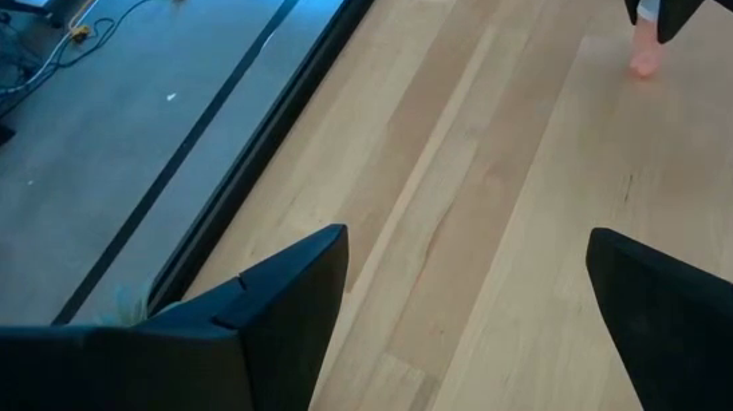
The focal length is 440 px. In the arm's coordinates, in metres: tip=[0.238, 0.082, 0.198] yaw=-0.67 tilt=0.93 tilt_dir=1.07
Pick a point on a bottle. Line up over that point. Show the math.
Bottle: pixel (647, 50)
Spot straight below the gripper: (521, 370)
Gap right in the image ≈ 0.129 m
Gap up in the image ≈ 0.226 m
Image right, in the arm's axes = (cos(yaw), sin(yaw)) = (cos(-0.67), sin(-0.67)) = (0.784, -0.621)
Image up, in the arm's axes = (-sin(yaw), cos(yaw)) = (0.621, 0.784)
Move = gap right × image right + gap up × image up = 0.129 × (0.784, -0.621) + 0.226 × (0.621, 0.784) = (0.241, 0.097) m
New position = tip + move = (0.238, 0.082) + (0.241, 0.097) = (0.479, 0.179) m
Distance to move = √(0.241² + 0.097²) = 0.260 m
Lined up already (within 0.02 m)? 0.260 ≥ 0.02, so no
